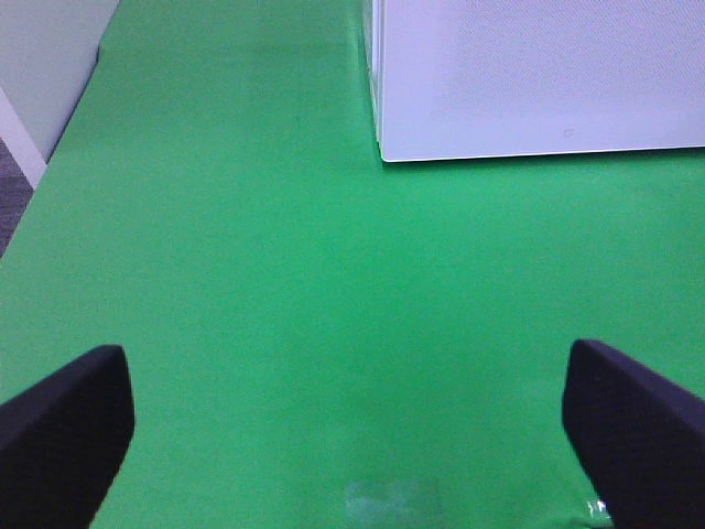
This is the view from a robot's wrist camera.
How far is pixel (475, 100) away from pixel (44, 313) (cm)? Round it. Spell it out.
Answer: forty-one centimetres
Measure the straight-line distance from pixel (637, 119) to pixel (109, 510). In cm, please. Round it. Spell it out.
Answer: fifty-four centimetres
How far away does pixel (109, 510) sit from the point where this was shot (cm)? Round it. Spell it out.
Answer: thirty-four centimetres
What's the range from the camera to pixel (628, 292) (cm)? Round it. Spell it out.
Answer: forty-four centimetres
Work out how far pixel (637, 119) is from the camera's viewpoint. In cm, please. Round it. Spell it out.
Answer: fifty-two centimetres
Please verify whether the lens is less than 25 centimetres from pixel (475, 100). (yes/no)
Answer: no
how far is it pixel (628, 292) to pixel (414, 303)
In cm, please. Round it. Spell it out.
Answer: seventeen centimetres
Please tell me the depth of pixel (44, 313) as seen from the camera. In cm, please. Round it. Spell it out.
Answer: forty-five centimetres
